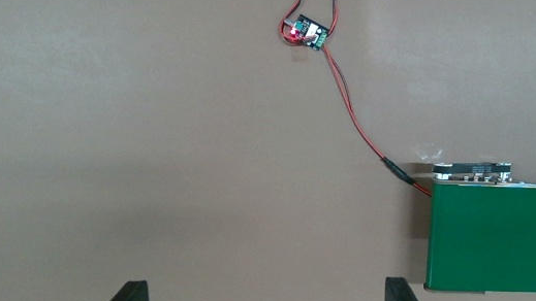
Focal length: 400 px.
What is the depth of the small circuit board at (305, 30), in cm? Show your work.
Real size ~ 5.0 cm
Endpoints: (293, 24), (324, 40)
Apparent size = sqrt((324 - 293)**2 + (40 - 24)**2) = 35 px
Distance = focal length * real size / apparent size = 400 * 5.0 / 35 = 57.1 cm
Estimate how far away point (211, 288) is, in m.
0.61
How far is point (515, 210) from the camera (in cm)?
54.2
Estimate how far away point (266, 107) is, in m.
0.59
